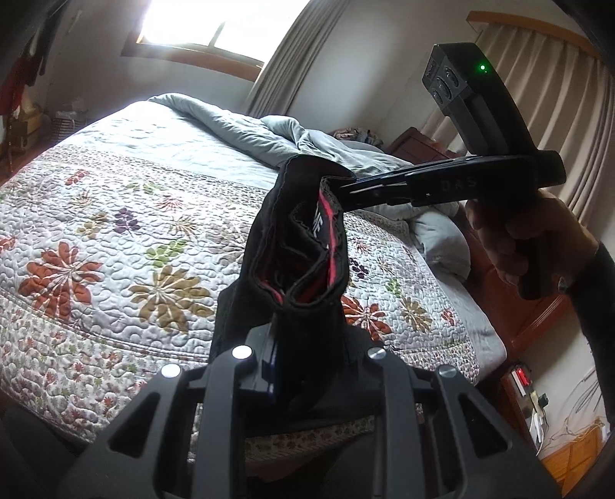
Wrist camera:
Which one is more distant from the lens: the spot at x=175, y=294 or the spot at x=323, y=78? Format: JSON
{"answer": "spot at x=323, y=78"}

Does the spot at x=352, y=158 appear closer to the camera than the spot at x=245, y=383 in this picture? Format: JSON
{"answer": false}

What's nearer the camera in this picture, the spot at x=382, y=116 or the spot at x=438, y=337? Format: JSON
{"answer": "spot at x=438, y=337"}

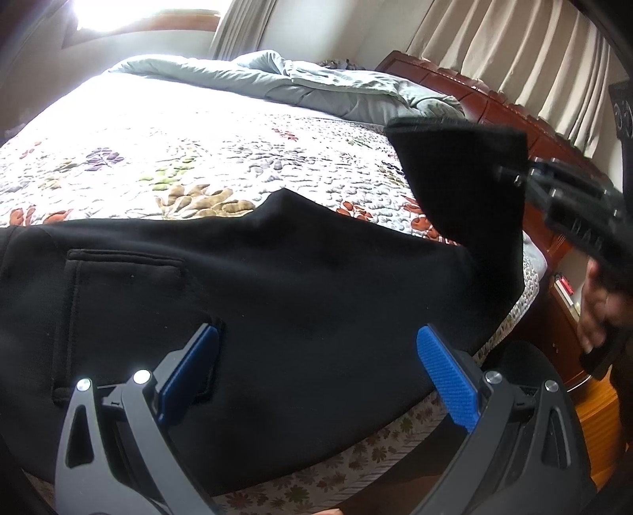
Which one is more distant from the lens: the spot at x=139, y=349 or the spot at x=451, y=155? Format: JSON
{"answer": "spot at x=451, y=155"}

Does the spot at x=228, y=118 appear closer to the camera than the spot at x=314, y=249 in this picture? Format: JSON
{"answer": false}

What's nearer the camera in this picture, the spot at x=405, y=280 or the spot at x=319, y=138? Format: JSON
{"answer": "spot at x=405, y=280"}

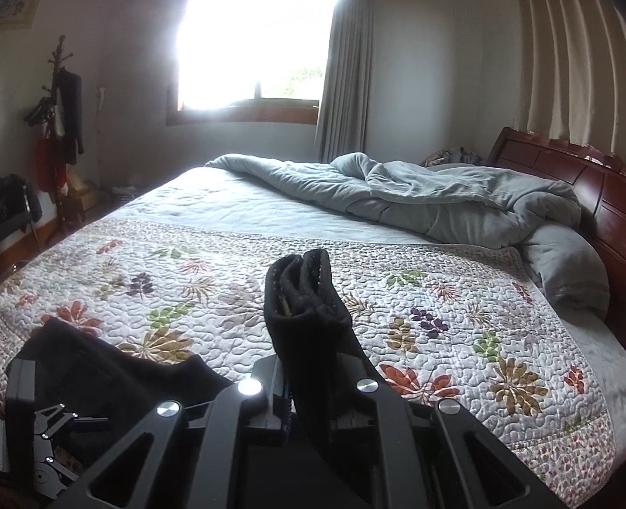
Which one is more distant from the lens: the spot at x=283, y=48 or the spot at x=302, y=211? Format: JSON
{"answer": "spot at x=283, y=48"}

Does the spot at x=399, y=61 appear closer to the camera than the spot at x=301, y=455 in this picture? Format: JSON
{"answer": false}

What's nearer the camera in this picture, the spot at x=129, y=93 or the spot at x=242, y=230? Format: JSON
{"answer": "spot at x=242, y=230"}

